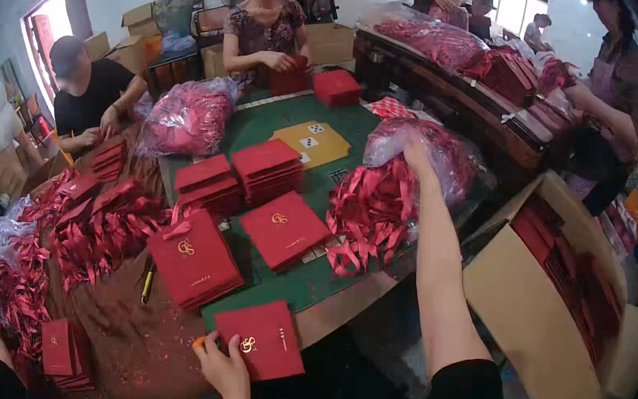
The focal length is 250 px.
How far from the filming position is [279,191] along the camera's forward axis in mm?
570

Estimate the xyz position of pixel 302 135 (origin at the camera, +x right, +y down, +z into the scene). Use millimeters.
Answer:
(-51, -205, 781)

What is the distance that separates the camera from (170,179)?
626mm

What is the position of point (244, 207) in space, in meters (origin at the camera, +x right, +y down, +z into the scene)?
(-0.169, 0.018, 0.549)

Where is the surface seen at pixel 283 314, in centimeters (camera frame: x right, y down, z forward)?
(-6.1, 20.5, 40.9)

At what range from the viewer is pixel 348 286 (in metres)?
0.470

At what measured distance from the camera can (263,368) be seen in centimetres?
35.9

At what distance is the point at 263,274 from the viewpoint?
0.475 meters

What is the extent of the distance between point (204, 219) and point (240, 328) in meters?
0.216

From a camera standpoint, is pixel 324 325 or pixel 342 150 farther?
pixel 342 150

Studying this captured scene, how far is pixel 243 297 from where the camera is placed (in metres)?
0.439

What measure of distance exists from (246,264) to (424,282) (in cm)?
34.5

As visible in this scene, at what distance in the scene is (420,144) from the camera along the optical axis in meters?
0.528

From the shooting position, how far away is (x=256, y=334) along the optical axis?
392mm

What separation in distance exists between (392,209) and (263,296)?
12.98 inches

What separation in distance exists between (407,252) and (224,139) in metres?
0.595

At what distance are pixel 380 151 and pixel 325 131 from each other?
24.0cm

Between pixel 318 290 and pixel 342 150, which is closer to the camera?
pixel 318 290

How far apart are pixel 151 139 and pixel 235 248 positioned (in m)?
0.470

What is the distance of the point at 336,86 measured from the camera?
996 mm
